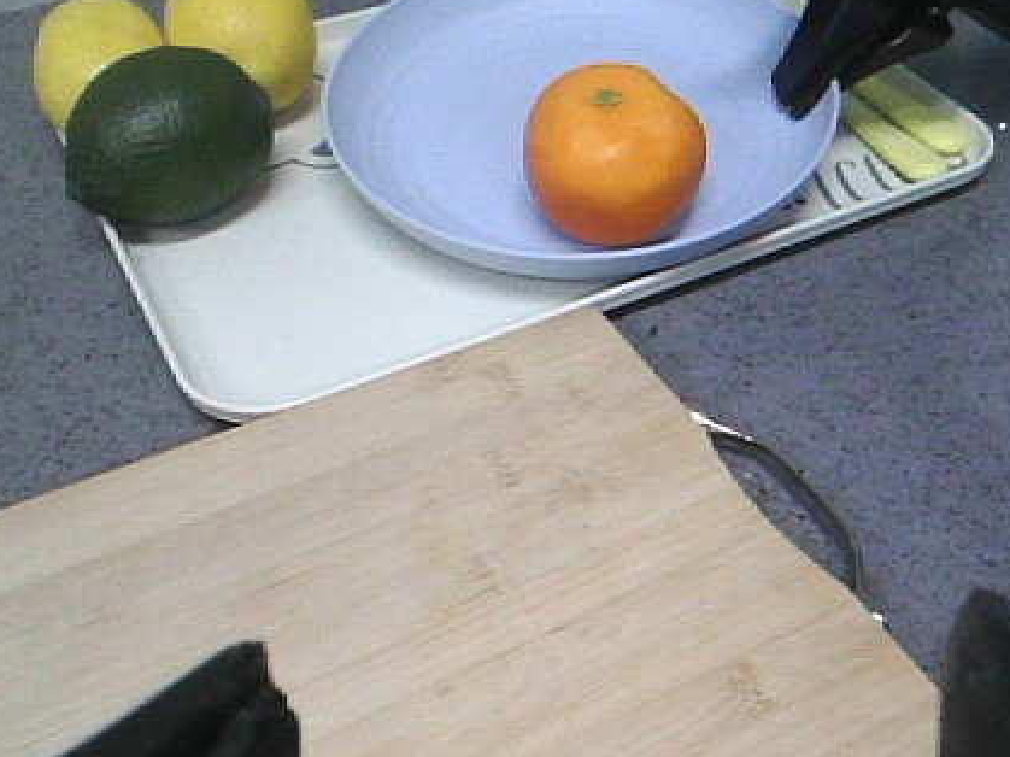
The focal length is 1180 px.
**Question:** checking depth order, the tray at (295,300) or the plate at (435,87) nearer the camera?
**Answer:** It's the tray.

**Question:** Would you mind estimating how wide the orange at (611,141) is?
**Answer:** That'd be about 0.072 m.

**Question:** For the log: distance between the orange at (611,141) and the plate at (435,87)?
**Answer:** Close to 0.166 m.

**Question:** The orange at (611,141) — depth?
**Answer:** It's about 0.465 m away.

